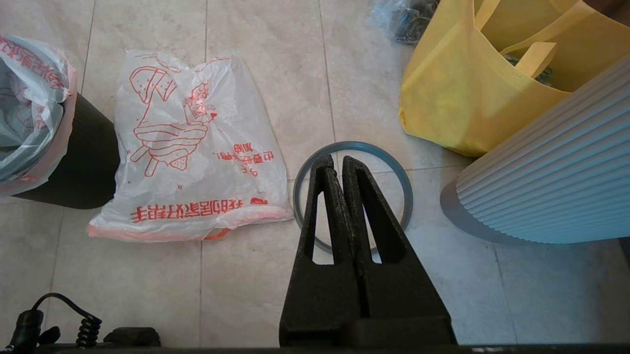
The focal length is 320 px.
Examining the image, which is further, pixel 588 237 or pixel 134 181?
pixel 134 181

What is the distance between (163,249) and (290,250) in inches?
10.48

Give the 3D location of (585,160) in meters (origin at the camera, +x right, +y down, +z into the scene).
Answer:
(0.298, -0.020, 0.338)

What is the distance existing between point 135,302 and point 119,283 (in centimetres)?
5.2

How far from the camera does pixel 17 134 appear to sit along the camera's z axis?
56.6 centimetres

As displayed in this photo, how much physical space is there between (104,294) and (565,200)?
31.93 inches

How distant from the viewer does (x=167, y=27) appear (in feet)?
2.732

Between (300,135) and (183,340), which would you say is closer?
(183,340)

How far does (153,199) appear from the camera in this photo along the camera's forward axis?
0.565 metres

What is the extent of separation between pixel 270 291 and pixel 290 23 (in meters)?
0.677

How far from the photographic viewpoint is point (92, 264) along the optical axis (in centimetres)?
65.0

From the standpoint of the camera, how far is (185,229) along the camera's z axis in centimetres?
58.8

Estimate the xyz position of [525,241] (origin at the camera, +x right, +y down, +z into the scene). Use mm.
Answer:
(433, 129, 635)

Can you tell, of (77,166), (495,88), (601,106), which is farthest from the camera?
(77,166)

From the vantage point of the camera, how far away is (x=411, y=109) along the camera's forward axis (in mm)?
692

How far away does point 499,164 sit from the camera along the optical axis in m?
0.461

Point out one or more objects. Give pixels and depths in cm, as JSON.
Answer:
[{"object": "bin", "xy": [84, 162], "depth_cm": 56.5}]

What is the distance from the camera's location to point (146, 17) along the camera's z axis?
84.7 cm
